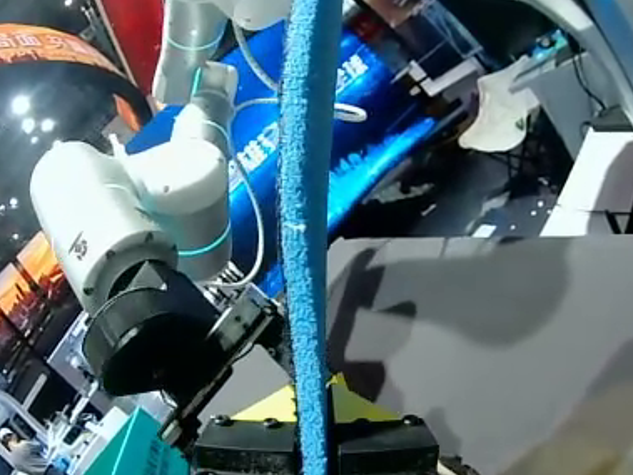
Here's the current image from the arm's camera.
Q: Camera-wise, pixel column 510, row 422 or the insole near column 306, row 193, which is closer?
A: The insole near column 306, row 193, I think.
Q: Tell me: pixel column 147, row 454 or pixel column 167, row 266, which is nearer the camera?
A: Pixel column 167, row 266, I think.
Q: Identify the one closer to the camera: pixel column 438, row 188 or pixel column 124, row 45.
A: Pixel column 438, row 188 is closer to the camera.
